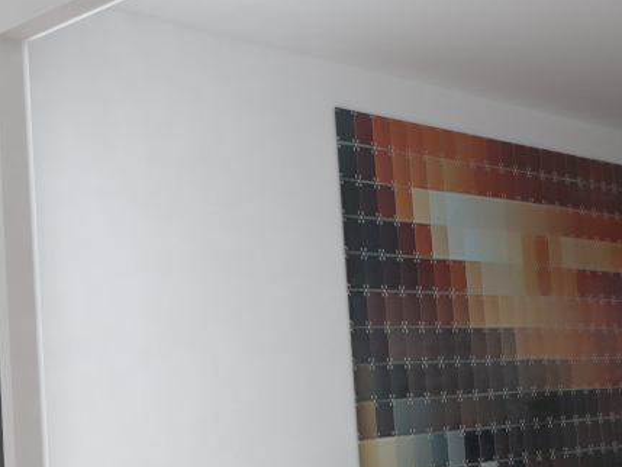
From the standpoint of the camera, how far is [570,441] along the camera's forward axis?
230 inches

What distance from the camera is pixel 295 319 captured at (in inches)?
185

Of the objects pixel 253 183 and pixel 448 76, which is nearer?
pixel 253 183

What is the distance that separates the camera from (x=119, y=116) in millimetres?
4275

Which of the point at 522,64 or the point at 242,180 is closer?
the point at 242,180

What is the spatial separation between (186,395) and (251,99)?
3.70ft

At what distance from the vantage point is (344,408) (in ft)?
15.8

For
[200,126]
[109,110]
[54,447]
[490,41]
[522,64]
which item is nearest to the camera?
[54,447]

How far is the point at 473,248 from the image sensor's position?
5.52 meters

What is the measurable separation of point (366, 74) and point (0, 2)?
5.64 feet

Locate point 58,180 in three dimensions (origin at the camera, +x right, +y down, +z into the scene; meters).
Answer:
(-0.78, -0.16, 4.06)

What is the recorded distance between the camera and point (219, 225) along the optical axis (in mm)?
4509

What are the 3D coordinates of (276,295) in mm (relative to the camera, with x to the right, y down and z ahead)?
(-124, 223, 4649)

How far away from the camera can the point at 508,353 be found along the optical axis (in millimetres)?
5589

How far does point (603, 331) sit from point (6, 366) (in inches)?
131

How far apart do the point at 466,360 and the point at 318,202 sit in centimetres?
102

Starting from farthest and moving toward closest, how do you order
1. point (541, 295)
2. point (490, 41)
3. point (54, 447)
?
point (541, 295) → point (490, 41) → point (54, 447)

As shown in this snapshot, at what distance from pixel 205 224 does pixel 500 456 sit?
182 centimetres

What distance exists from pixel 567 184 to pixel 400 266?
1.36m

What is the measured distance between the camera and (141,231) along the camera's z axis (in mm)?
4261

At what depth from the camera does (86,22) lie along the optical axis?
13.9 ft

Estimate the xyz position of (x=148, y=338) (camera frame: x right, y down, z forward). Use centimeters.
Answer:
(-53, 34, 421)

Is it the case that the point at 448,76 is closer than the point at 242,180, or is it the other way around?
the point at 242,180
